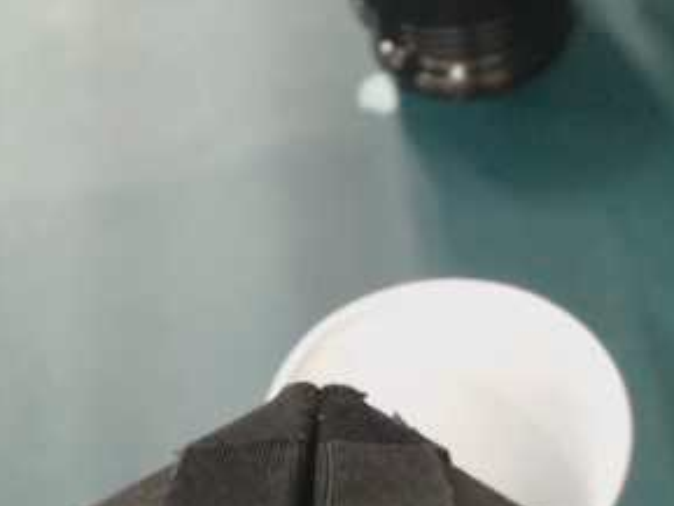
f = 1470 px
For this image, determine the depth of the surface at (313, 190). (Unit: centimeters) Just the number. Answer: 45.5
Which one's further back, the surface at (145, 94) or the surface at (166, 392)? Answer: surface at (145, 94)
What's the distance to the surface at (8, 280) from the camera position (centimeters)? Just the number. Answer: 45.6
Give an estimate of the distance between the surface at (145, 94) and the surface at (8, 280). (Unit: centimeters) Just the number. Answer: 8.3
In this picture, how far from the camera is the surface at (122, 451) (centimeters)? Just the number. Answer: 40.6
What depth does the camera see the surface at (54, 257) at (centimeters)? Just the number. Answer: 45.9
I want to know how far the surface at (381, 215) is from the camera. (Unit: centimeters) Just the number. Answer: 44.3
